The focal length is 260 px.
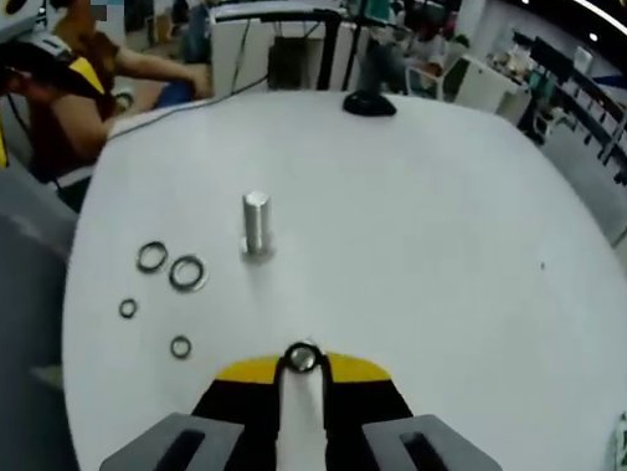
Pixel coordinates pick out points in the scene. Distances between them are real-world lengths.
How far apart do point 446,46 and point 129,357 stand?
227.1 cm

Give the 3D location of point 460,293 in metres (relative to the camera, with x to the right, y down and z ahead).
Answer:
(0.153, 0.059, 0.238)

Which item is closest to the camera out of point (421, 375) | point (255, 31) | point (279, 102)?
point (421, 375)

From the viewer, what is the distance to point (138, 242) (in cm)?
21.9

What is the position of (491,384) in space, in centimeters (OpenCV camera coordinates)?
(17.5, 14.1, 18.0)

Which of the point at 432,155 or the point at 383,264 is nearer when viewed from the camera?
the point at 383,264

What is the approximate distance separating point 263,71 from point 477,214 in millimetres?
1922

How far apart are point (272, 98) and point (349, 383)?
0.479 meters

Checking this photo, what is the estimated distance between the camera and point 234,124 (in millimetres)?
365

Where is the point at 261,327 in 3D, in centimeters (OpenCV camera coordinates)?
(-4.0, 7.2, 19.3)

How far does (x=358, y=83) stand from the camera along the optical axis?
5.790 ft

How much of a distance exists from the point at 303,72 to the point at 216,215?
2069 millimetres

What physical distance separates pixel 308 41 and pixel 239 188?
196.5cm

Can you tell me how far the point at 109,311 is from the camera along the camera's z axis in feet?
0.567

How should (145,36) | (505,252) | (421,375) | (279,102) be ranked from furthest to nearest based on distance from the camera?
(145,36)
(279,102)
(505,252)
(421,375)

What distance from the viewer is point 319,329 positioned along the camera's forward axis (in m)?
0.199

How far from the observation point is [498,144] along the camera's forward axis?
0.520m

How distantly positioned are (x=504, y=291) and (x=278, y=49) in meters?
2.118

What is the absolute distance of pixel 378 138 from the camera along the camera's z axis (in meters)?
0.395

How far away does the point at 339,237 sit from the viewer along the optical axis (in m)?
0.258

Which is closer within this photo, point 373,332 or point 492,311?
point 373,332

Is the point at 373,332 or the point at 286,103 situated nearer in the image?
the point at 373,332

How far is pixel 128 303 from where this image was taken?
182 millimetres
